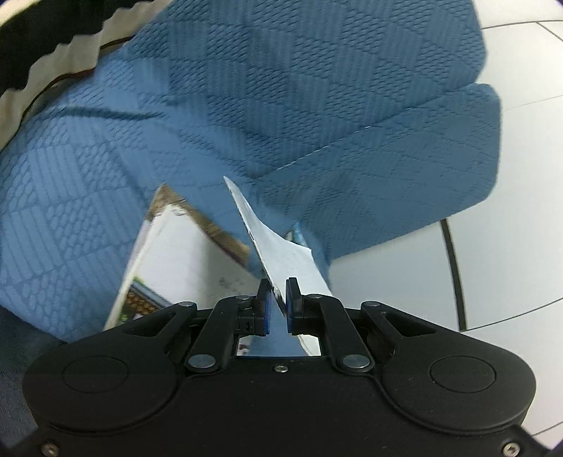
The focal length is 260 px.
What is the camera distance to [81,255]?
0.21m

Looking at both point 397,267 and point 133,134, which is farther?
point 397,267

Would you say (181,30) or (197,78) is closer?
(181,30)

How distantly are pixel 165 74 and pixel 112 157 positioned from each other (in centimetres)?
17.5

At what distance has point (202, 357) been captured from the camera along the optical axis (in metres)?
0.06

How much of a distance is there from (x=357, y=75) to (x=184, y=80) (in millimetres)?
276

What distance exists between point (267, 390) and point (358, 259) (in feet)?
2.63

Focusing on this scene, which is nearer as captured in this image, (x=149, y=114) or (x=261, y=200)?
(x=149, y=114)

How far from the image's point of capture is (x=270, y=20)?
293mm

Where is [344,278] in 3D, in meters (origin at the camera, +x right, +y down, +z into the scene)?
(0.205, 0.177, 0.810)

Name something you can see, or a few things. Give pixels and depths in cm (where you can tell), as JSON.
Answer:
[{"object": "blue quilted cushion", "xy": [317, 105], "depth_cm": 40.5}, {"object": "thin booklet", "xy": [273, 246]}]

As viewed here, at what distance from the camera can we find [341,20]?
0.949 feet

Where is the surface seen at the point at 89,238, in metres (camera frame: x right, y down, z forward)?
(-0.204, 0.017, 0.228)

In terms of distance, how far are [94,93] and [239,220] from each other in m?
0.32

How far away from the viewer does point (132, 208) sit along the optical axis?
286mm

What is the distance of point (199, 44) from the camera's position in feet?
1.03

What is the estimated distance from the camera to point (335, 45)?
1.053 feet

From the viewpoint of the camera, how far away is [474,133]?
38.8 cm
